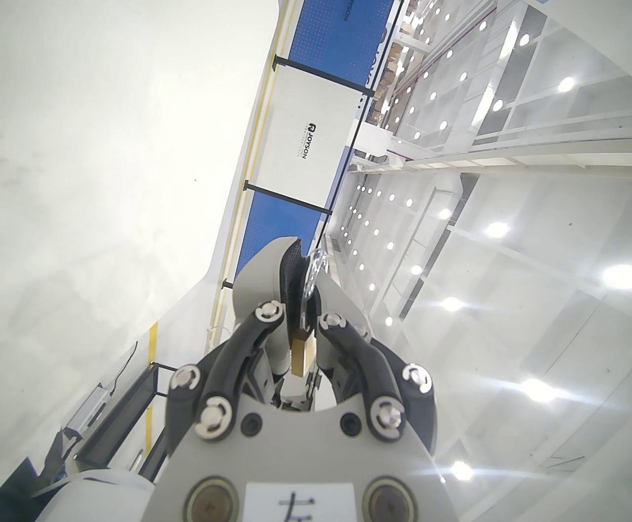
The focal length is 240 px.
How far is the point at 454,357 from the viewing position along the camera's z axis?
6.246 m

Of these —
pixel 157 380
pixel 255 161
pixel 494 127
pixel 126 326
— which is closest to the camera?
pixel 126 326

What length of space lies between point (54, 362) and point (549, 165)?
25.519ft

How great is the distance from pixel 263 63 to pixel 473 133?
880.5 cm

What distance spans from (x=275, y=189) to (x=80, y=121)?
3.150 meters

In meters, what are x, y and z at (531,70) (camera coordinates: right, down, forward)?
(5.809, -4.957, 5.408)

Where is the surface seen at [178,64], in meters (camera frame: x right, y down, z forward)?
(-0.137, -0.210, 0.237)

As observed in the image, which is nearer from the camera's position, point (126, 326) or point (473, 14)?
point (126, 326)

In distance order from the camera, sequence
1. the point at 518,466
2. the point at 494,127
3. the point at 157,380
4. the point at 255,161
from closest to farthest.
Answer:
1. the point at 157,380
2. the point at 255,161
3. the point at 518,466
4. the point at 494,127

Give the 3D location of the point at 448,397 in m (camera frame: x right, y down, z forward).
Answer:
(3.764, 3.642, 6.117)

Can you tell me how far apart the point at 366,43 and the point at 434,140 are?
23.184 ft

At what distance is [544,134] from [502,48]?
3.229 metres

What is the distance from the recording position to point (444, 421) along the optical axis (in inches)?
236.93

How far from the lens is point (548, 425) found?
13.687ft

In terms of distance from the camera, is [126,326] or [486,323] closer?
[126,326]

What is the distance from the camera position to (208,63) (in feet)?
0.940

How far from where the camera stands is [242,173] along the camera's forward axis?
10.138 ft

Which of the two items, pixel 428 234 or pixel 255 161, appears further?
pixel 428 234

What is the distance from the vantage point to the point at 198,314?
2.864 m

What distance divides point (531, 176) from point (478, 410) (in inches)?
228.74

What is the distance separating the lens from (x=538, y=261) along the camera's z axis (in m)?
4.986

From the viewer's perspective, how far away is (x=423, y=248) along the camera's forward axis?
8.088 m

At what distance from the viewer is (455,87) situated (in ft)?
24.764
